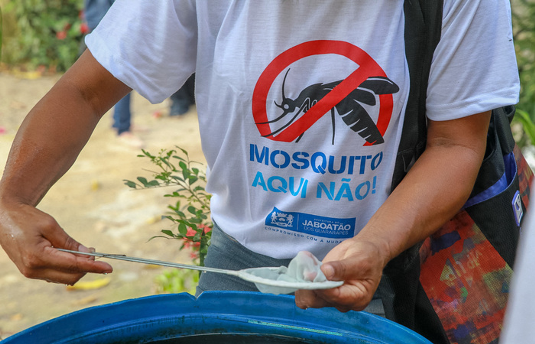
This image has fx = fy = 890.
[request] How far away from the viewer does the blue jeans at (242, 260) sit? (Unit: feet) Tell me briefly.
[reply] The camera sees the blue jeans at (242, 260) at a depth of 6 ft.
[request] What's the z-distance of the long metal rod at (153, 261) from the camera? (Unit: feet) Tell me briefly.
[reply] Looking through the camera, the long metal rod at (153, 261) is about 4 ft away.
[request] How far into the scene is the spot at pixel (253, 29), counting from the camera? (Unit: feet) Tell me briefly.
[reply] The camera sees the spot at pixel (253, 29) at a depth of 5 ft.
